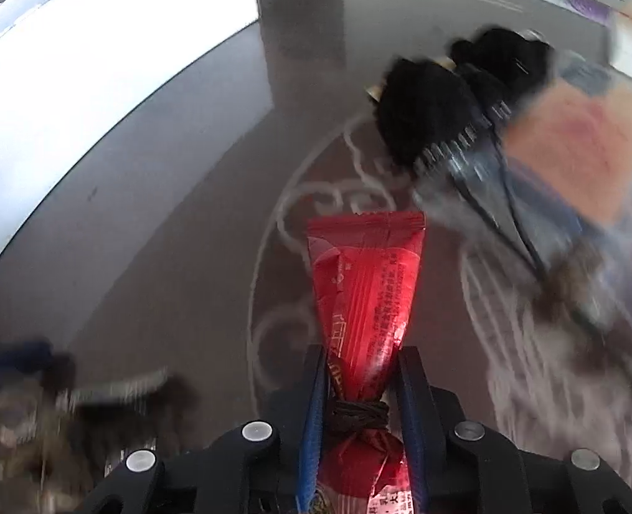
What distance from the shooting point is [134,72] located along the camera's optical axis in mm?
206

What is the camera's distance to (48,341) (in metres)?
0.147

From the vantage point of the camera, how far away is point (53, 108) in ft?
0.553

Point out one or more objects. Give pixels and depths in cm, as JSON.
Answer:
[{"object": "red snack packet", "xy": [365, 281], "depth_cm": 11.5}]

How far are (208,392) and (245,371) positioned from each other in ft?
0.053

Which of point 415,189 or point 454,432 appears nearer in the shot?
point 454,432

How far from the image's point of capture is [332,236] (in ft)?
0.410

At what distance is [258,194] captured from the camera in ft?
0.587

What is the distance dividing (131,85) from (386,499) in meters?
0.252

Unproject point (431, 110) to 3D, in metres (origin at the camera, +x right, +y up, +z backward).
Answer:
(0.053, 0.069, -0.165)

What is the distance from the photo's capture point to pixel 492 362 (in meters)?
0.146

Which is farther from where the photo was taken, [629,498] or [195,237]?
[195,237]

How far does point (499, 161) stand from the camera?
178mm

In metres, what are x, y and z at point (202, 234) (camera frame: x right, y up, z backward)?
(-0.051, 0.010, -0.170)

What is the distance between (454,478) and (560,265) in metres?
0.135

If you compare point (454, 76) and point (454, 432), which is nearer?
point (454, 432)

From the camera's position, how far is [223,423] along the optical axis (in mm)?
127

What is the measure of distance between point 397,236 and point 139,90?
0.200 metres
